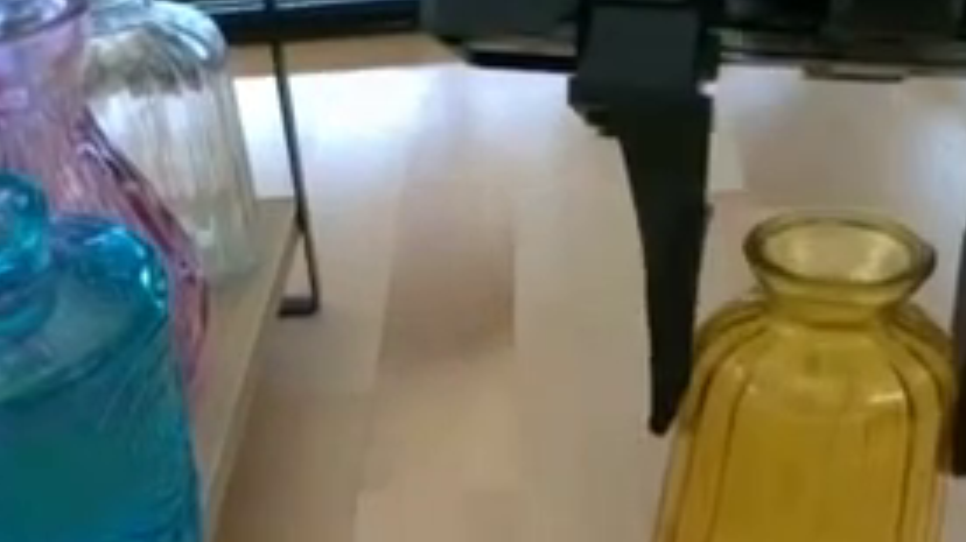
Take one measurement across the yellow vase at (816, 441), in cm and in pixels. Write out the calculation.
Physical size ≈ 5.4 cm
Endpoints: (677, 430), (943, 452)
Size in pixels = sqrt((943 - 677)^2 + (452 - 430)^2) = 267 px
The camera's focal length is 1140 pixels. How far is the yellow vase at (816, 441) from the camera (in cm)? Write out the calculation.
Depth = focal length * physical size / size in pixels = 1140 * 5.4 / 267 = 23.1 cm
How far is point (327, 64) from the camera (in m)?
0.59
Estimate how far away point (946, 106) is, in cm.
48.5
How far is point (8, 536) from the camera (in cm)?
22.7
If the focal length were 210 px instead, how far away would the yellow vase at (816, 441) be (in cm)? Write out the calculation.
Depth = focal length * physical size / size in pixels = 210 * 5.4 / 267 = 4.2 cm
